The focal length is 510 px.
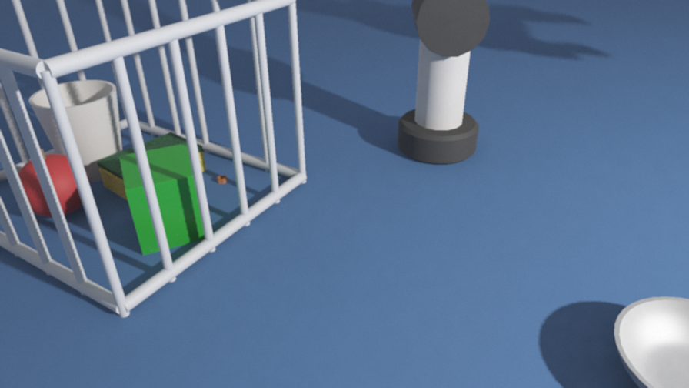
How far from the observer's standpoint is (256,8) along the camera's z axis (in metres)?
0.406

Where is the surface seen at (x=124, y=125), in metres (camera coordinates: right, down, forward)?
(-0.280, -0.086, 0.654)

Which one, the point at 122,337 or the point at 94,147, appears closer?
the point at 122,337

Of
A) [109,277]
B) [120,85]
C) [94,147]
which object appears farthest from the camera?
[94,147]

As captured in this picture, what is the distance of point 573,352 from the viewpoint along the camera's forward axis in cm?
34.6

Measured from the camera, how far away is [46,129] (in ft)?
1.681

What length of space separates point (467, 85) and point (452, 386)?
21.82 inches

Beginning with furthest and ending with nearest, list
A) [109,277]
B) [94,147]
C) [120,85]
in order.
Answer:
[94,147] → [109,277] → [120,85]

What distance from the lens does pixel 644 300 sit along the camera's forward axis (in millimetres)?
347

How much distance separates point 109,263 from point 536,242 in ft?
1.124

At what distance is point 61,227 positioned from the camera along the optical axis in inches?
14.39

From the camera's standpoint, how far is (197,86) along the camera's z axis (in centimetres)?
56.1

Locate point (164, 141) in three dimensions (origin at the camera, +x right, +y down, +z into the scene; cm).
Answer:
(-19.5, -5.7, 56.0)

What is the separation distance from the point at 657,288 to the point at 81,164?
1.382 ft

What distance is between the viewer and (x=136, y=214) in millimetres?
419

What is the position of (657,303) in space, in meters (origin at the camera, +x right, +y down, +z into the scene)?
(0.211, 0.074, 0.347)

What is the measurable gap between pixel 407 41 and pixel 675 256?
68.0 cm

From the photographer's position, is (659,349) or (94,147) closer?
(659,349)

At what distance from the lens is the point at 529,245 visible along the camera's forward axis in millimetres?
445

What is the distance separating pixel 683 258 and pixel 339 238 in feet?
0.946

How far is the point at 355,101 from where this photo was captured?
2.415 ft

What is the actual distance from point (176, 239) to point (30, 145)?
5.76 inches

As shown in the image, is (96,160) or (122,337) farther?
(96,160)
